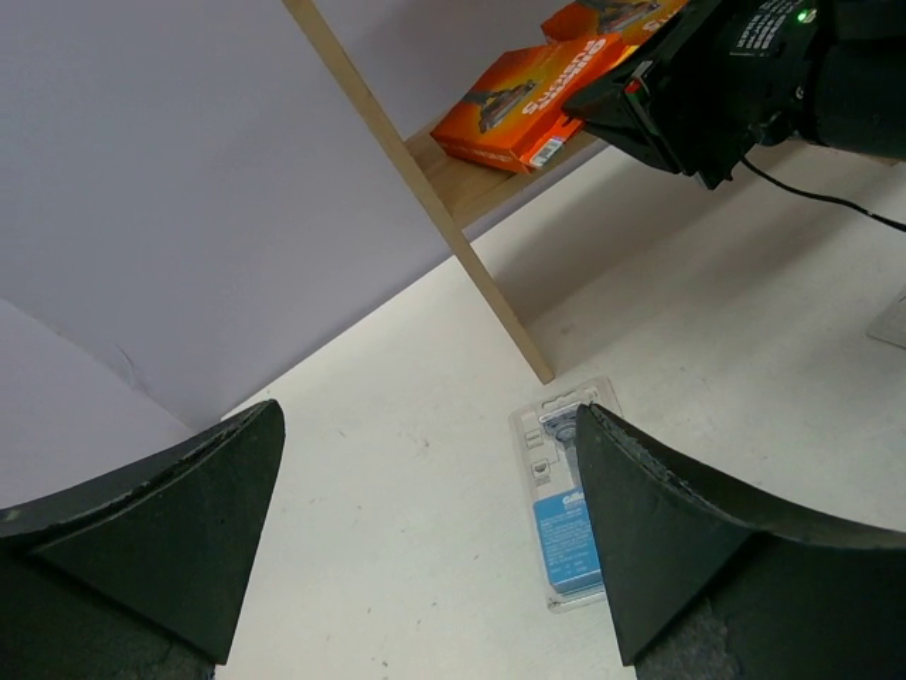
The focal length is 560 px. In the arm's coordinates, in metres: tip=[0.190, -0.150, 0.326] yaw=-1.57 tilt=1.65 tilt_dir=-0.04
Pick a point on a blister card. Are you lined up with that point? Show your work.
Blister card: at (565, 510)
Spot straight below the gripper: below the image
Offset right in the image: about -0.055 m
Offset up in the image: about 0.126 m
Image right, in the arm's axes = (cos(yaw), sin(yaw)) = (cos(-1.57), sin(-1.57)) = (0.001, -1.000)
Image up, in the arm's axes = (-sin(yaw), cos(yaw)) = (1.000, 0.001)
Move = offset right * image right + offset up * image up = -0.055 * (0.001, -1.000) + 0.126 * (1.000, 0.001) = (0.126, 0.055) m
New position = tip + move = (0.190, -0.150) + (0.126, 0.055) = (0.316, -0.095) m
Distance to move = sqrt(0.126^2 + 0.055^2) = 0.137 m
Lined up (within 0.02 m)? 0.137 >= 0.02, so no
